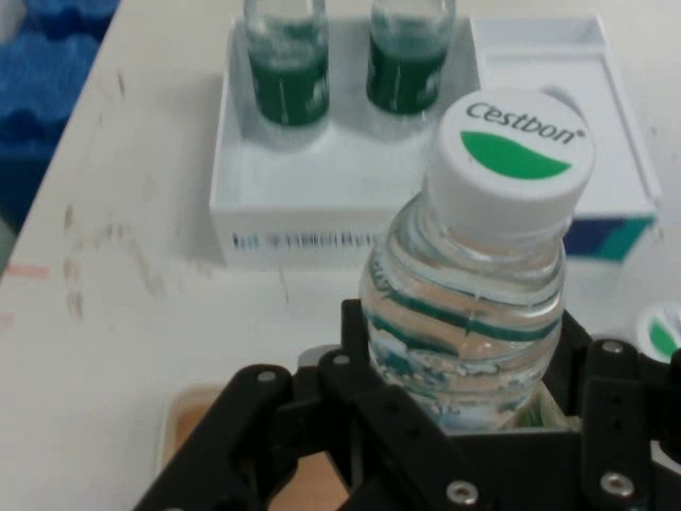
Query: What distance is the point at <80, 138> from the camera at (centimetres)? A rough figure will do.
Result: about 56 centimetres
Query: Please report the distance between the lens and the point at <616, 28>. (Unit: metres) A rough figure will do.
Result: about 0.65 metres
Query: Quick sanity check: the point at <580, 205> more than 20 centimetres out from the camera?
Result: yep
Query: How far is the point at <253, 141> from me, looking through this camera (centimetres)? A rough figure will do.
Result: about 55 centimetres
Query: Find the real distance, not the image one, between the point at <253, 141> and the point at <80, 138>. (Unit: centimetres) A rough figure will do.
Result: about 15 centimetres
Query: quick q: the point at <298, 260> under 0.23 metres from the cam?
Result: nope
